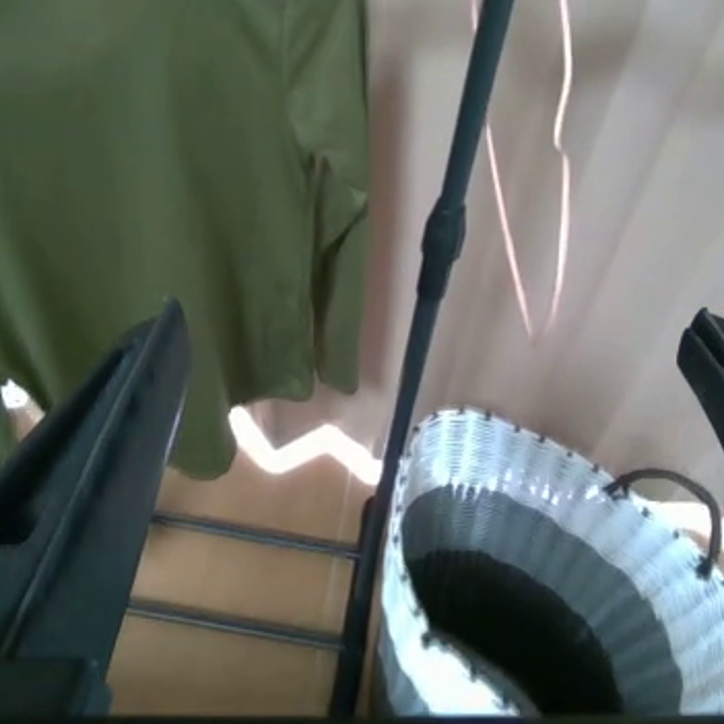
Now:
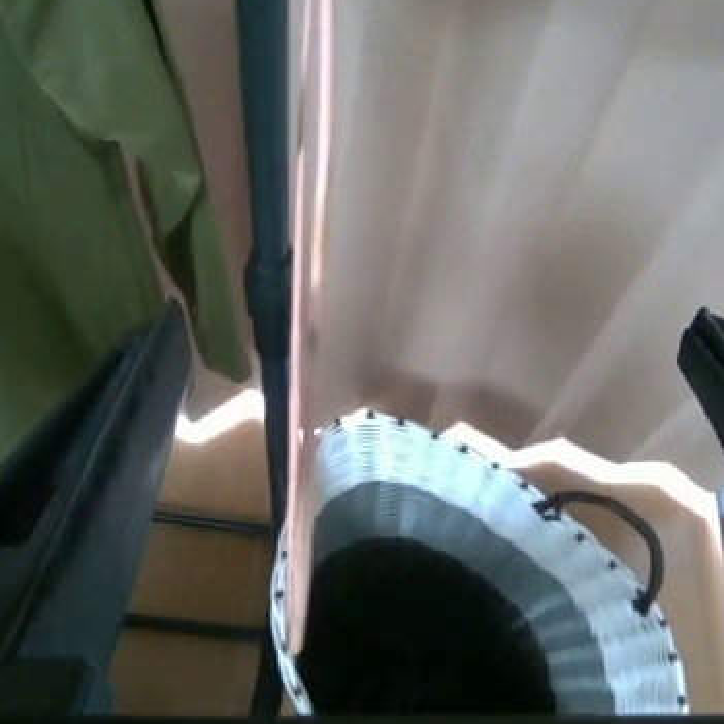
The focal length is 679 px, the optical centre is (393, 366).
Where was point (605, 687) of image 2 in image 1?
[671, 668]
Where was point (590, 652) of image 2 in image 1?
[655, 639]
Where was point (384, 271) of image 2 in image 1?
[466, 300]
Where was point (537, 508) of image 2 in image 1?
[606, 490]
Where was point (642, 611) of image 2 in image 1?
[705, 576]
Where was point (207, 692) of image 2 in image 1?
[289, 694]
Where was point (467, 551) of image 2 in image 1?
[534, 557]
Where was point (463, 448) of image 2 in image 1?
[541, 439]
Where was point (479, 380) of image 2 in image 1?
[538, 416]
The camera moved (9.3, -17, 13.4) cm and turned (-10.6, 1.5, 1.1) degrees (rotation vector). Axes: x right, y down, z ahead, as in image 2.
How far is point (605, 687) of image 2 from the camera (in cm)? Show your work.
Same point in image 1: (671, 668)
Lens distortion: small
Without the rotation = (671, 668) rotated by (10.6, -1.5, -1.1) degrees = (639, 521)
Parallax in y = 521 - 687 = -166 px
Pixels from centre = 521 - 366 = 155 px
Depth = (focal length * move down - pixels from centre * move ahead) / parallax = (679 * (-17) - 155 * 13.4) / (-166) = (-11543 - 2077) / (-166) = -13620 / (-166) = 82.0 cm
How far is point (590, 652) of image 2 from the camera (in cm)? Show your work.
Same point in image 1: (655, 639)
Lens distortion: small
Without the rotation = (655, 639) rotated by (10.6, -1.5, -1.1) degrees = (625, 495)
Parallax in y = 495 - 652 = -157 px
Pixels from centre = 495 - 366 = 129 px
Depth = (focal length * move down - pixels from centre * move ahead) / parallax = (679 * (-17) - 129 * 13.4) / (-157) = (-11543 - 1728.6) / (-157) = -13271.6 / (-157) = 84.5 cm
